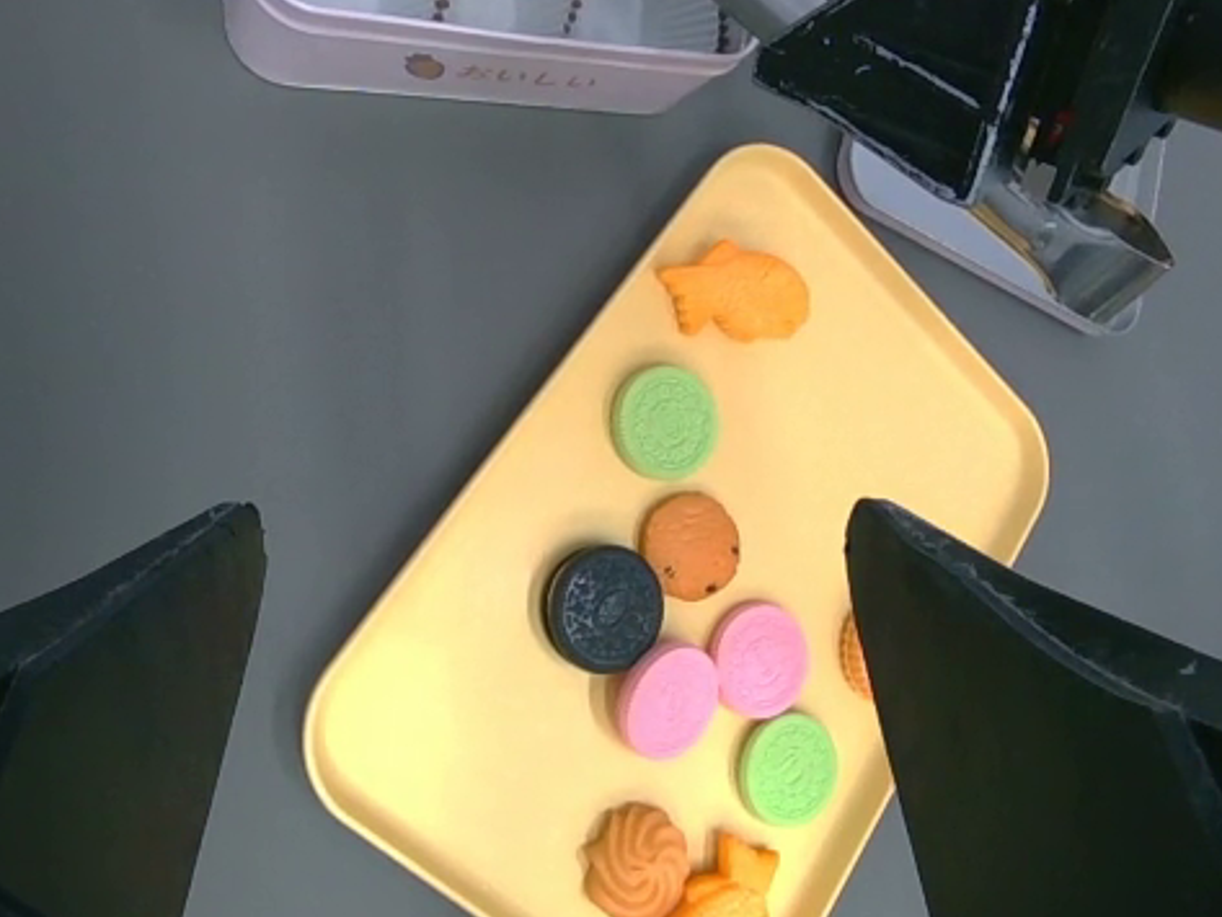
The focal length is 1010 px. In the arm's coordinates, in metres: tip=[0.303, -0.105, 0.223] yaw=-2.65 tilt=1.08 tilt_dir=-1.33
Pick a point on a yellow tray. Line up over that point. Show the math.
Yellow tray: pixel (466, 750)
Spot straight below the gripper: (301, 543)
Offset right in the picture ≈ 0.058 m
Offset up in the picture ≈ -0.071 m
Picture right, in the arm's axes = (cos(yaw), sin(yaw)) = (cos(-2.65), sin(-2.65)) = (-0.882, -0.472)
Picture up, in the arm's axes = (-sin(yaw), cos(yaw)) = (0.472, -0.882)
Move = offset right × picture right + offset up × picture up = 0.058 × (-0.882, -0.472) + (-0.071) × (0.472, -0.882) = (-0.085, 0.035) m
Goal = tip + move = (0.303, -0.105) + (-0.085, 0.035) = (0.218, -0.070) m
Length of the move = √((-0.085)² + 0.035²) = 0.092 m
Already lined up (within 0.02 m)? 0.092 ≥ 0.02, so no
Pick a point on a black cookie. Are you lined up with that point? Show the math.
Black cookie: pixel (603, 603)
Spot straight below the gripper: (301, 543)
Offset right in the picture ≈ 0.105 m
Offset up in the picture ≈ -0.021 m
Picture right, in the arm's axes = (cos(yaw), sin(yaw)) = (cos(-2.65), sin(-2.65)) = (-0.882, -0.472)
Picture up, in the arm's axes = (-sin(yaw), cos(yaw)) = (0.472, -0.882)
Move = offset right × picture right + offset up × picture up = 0.105 × (-0.882, -0.472) + (-0.021) × (0.472, -0.882) = (-0.103, -0.031) m
Goal = tip + move = (0.303, -0.105) + (-0.103, -0.031) = (0.200, -0.136) m
Length of the move = √((-0.103)² + (-0.031)²) = 0.108 m
Lined up (within 0.02 m)? 0.108 ≥ 0.02, so no
